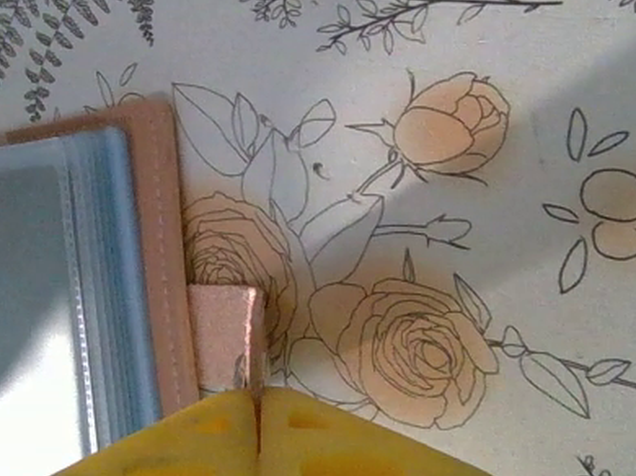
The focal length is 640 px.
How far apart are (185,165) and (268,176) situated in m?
0.021

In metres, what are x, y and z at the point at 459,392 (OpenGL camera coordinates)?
(0.023, -0.026, -0.113)

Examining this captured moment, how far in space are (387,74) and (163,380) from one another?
7.9cm

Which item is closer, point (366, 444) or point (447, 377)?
point (366, 444)

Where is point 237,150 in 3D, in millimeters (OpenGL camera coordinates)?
(-16, 18, -127)

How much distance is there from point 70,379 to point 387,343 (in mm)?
71

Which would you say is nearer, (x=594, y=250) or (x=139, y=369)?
(x=594, y=250)

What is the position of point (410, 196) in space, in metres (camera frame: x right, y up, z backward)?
(0.016, 0.007, -0.111)

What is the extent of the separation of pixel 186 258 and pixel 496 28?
7.7 cm

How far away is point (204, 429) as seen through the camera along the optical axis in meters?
0.079

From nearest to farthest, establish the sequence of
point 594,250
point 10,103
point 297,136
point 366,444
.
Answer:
point 366,444 < point 594,250 < point 297,136 < point 10,103

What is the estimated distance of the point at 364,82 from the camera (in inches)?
4.41

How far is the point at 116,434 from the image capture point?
0.138 meters

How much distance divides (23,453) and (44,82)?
0.092 meters

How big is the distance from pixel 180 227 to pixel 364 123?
47 millimetres

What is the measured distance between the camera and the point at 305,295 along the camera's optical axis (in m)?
0.125

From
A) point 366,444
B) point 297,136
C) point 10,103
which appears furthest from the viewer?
point 10,103

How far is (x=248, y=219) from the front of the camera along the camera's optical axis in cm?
12.8

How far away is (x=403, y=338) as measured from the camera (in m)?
0.116

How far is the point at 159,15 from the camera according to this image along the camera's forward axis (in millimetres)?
132

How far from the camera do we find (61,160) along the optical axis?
0.430 ft

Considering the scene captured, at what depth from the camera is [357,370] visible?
12.1 centimetres

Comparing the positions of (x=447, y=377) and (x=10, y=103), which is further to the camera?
(x=10, y=103)
